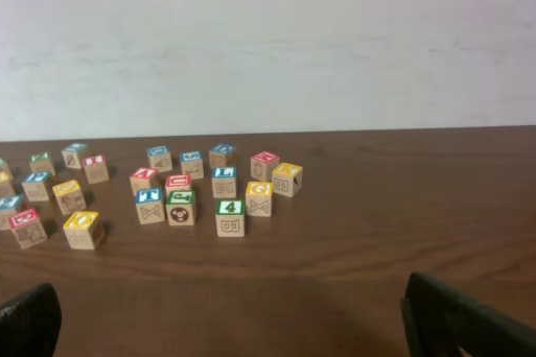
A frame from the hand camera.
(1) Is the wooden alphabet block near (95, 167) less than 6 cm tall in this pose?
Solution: yep
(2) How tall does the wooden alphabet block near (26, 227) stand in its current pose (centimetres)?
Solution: about 3.1 cm
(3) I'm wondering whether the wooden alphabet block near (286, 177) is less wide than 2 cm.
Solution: nope
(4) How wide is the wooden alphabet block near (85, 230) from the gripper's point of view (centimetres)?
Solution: about 4.1 cm
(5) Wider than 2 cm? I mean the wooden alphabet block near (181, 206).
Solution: yep
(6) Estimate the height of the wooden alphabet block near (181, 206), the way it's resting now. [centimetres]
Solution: about 3.1 cm
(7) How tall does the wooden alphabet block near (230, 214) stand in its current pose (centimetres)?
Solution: about 3.2 cm
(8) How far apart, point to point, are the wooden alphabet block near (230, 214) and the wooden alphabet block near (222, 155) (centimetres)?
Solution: about 14.4 cm
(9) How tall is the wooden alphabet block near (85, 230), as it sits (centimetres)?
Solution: about 3.1 cm
